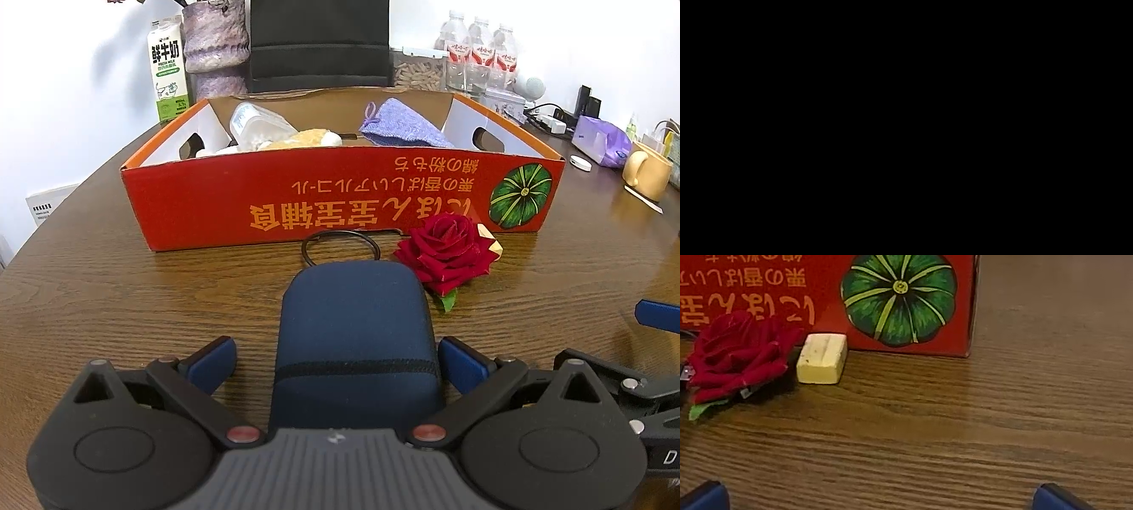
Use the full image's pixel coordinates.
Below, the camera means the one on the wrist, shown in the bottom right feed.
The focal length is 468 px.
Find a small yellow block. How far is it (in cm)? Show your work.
Pixel: (822, 358)
Edge pixels: (798, 358), (846, 359)
Span in the image = sqrt((846 - 798)^2 + (359 - 358)^2) = 48 px
Real span: about 2.5 cm
Distance from the camera = focal length * real span / span in the image = 468 * 2.5 / 48 = 24.4 cm
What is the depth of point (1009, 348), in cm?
26.9
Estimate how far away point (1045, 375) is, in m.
0.245
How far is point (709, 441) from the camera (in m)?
0.211
